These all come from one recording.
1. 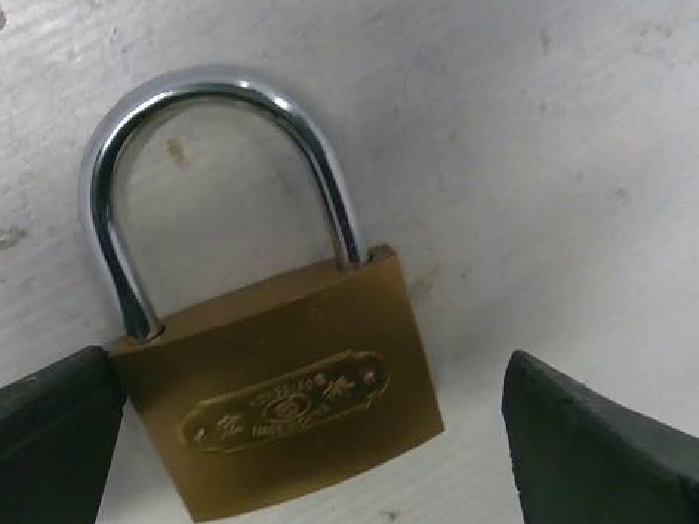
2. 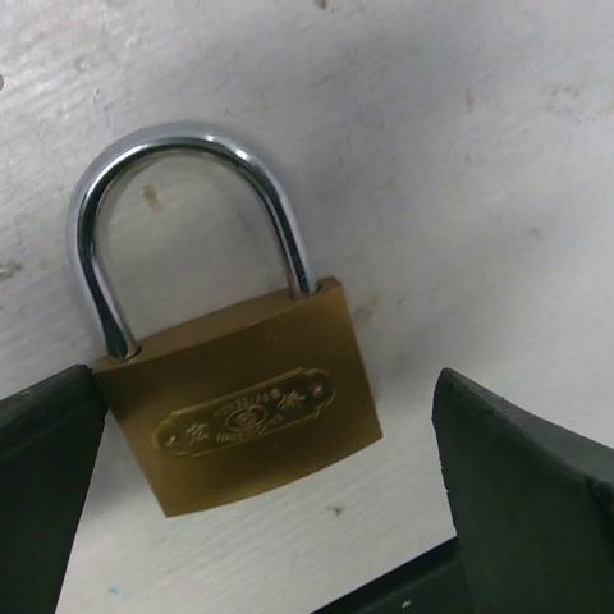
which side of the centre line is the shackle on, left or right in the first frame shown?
left

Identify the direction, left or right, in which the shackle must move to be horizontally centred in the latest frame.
right

